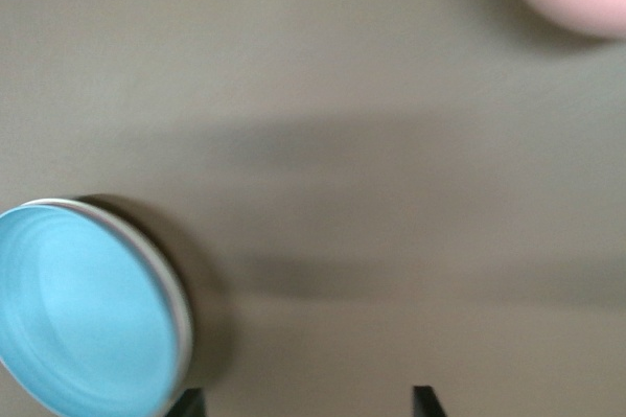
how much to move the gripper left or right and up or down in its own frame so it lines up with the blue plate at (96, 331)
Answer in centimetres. left 19.5 centimetres, down 3.3 centimetres
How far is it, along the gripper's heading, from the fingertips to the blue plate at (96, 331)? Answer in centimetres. 18.2 centimetres
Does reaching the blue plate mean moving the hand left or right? left
